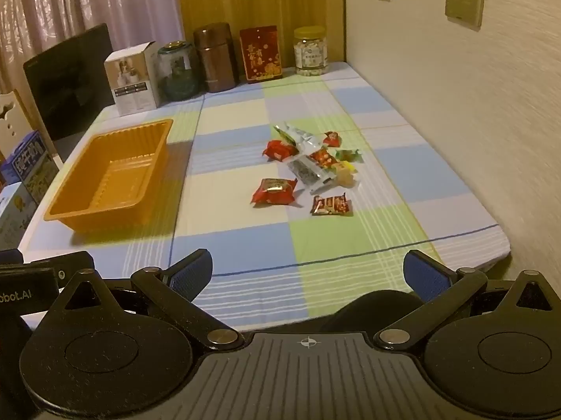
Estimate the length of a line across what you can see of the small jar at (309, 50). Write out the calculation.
Real span ≈ 9.5 cm
Edge pixels: (294, 52), (327, 49)
Span in the image = sqrt((327 - 294)^2 + (52 - 49)^2) = 33 px
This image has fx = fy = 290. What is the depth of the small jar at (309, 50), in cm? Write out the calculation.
Depth = focal length * real span / span in the image = 290 * 9.5 / 33 = 83.5 cm
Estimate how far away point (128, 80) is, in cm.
69.1
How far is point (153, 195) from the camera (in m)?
0.443
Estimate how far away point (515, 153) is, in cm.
31.9
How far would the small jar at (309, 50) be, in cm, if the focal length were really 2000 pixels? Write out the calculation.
Depth = focal length * real span / span in the image = 2000 * 9.5 / 33 = 575.8 cm
